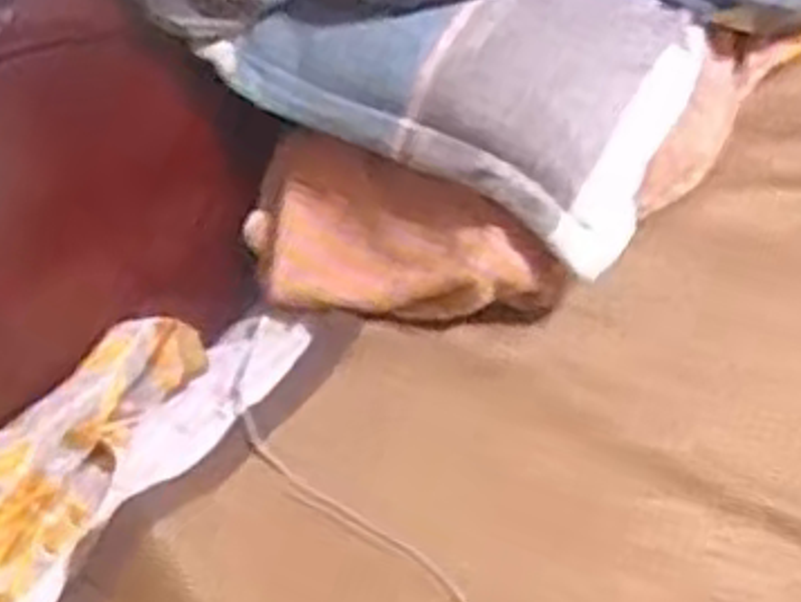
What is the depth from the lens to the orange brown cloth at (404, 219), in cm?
122.7
